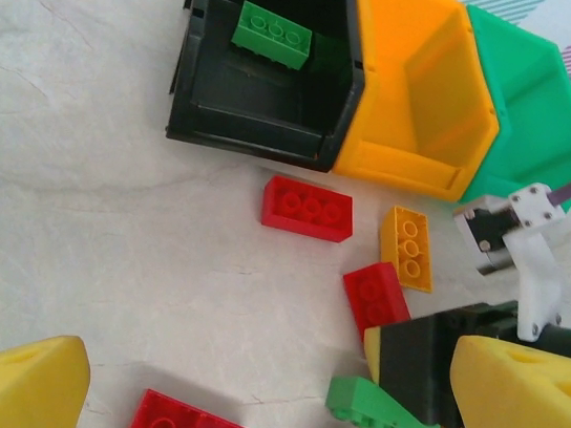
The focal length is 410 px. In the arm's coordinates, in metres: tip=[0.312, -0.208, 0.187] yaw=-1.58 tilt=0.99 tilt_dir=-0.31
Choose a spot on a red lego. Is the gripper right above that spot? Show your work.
Red lego: pixel (166, 426)
Spot straight below the gripper: (152, 390)
Gap right in the image ≈ 0.009 m
Gap up in the image ≈ -0.017 m
Image right, in the arm's axes = (cos(yaw), sin(yaw)) = (cos(-1.58), sin(-1.58)) = (-0.009, -1.000)
Image up, in the arm's axes = (-sin(yaw), cos(yaw)) = (1.000, -0.009)
Move = gap right × image right + gap up × image up = 0.009 × (-0.009, -1.000) + (-0.017) × (1.000, -0.009) = (-0.017, -0.009) m
Target = tip + move = (0.312, -0.208) + (-0.017, -0.009) = (0.295, -0.217) m
Length of the move = √((-0.017)² + (-0.009)²) = 0.019 m
Lined up (within 0.02 m)? 0.019 < 0.02, so yes
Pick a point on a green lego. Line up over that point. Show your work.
Green lego: pixel (265, 33)
Spot straight below the gripper: (152, 390)
Gap right in the image ≈ 0.058 m
Gap up in the image ≈ 0.277 m
Image right, in the arm's axes = (cos(yaw), sin(yaw)) = (cos(-1.58), sin(-1.58)) = (-0.009, -1.000)
Image up, in the arm's axes = (-sin(yaw), cos(yaw)) = (1.000, -0.009)
Move = gap right × image right + gap up × image up = 0.058 × (-0.009, -1.000) + 0.277 × (1.000, -0.009) = (0.276, -0.060) m
Target = tip + move = (0.312, -0.208) + (0.276, -0.060) = (0.588, -0.268) m
Length of the move = √(0.276² + (-0.060)²) = 0.282 m
Lined up before moving (within 0.02 m)? 0.282 ≥ 0.02, so no
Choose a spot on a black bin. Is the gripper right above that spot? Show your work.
Black bin: pixel (248, 95)
Spot straight below the gripper: (152, 390)
Gap right in the image ≈ 0.052 m
Gap up in the image ≈ 0.220 m
Image right, in the arm's axes = (cos(yaw), sin(yaw)) = (cos(-1.58), sin(-1.58)) = (-0.009, -1.000)
Image up, in the arm's axes = (-sin(yaw), cos(yaw)) = (1.000, -0.009)
Move = gap right × image right + gap up × image up = 0.052 × (-0.009, -1.000) + 0.220 × (1.000, -0.009) = (0.220, -0.054) m
Target = tip + move = (0.312, -0.208) + (0.220, -0.054) = (0.532, -0.262) m
Length of the move = √(0.220² + (-0.054)²) = 0.227 m
Lined up (within 0.02 m)? 0.227 ≥ 0.02, so no
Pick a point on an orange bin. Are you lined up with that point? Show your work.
Orange bin: pixel (425, 125)
Spot straight below the gripper: (152, 390)
Gap right in the image ≈ 0.220 m
Gap up in the image ≈ 0.228 m
Image right, in the arm's axes = (cos(yaw), sin(yaw)) = (cos(-1.58), sin(-1.58)) = (-0.009, -1.000)
Image up, in the arm's axes = (-sin(yaw), cos(yaw)) = (1.000, -0.009)
Move = gap right × image right + gap up × image up = 0.220 × (-0.009, -1.000) + 0.228 × (1.000, -0.009) = (0.226, -0.222) m
Target = tip + move = (0.312, -0.208) + (0.226, -0.222) = (0.538, -0.430) m
Length of the move = √(0.226² + (-0.222)²) = 0.317 m
Lined up (within 0.02 m)? 0.317 ≥ 0.02, so no
